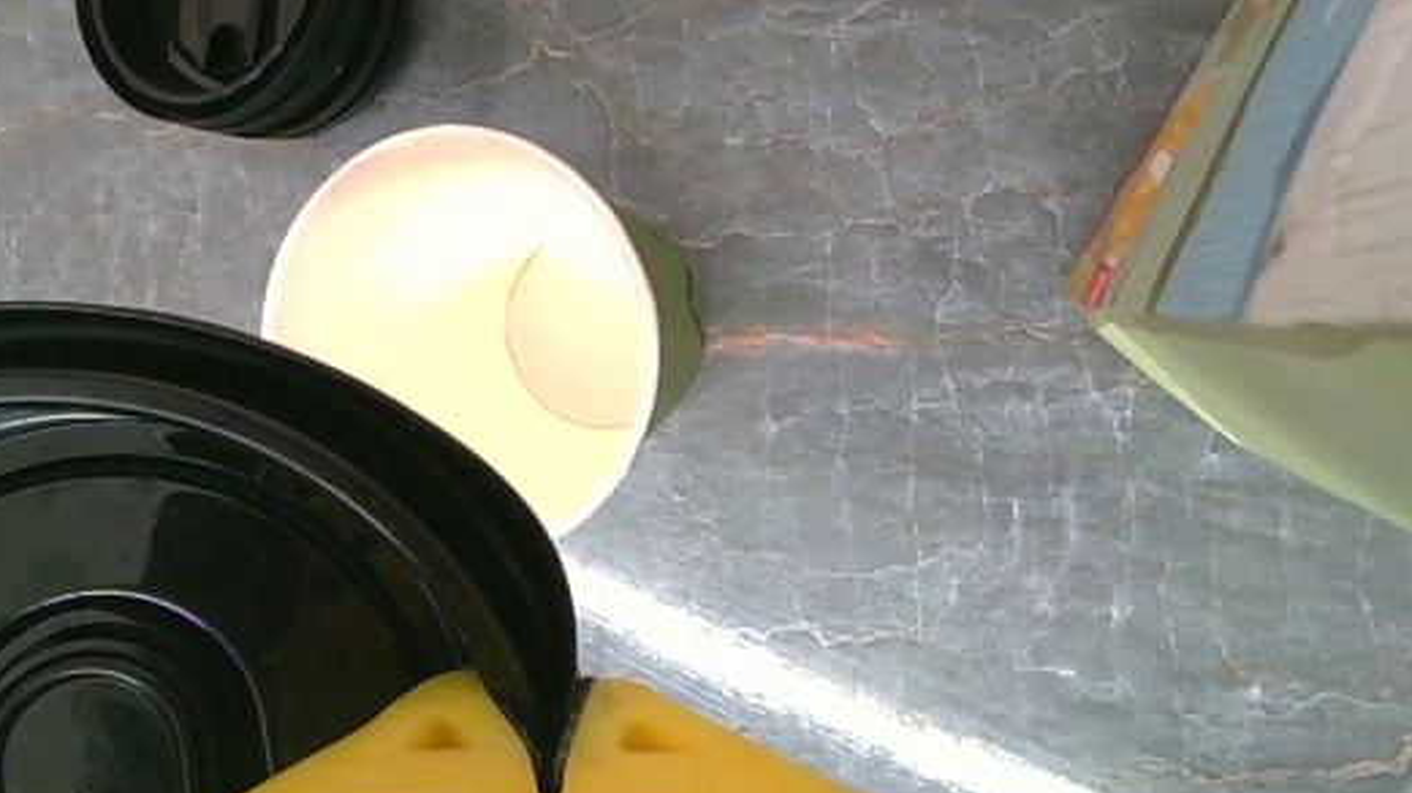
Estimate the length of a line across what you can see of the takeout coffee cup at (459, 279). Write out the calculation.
Actual span ~ 8.6 cm
Endpoints: (323, 187), (660, 416)
Apparent span = sqrt((660 - 323)**2 + (416 - 187)**2) = 407 px
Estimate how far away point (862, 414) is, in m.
0.294
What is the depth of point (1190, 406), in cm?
26.4
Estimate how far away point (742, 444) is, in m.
0.306
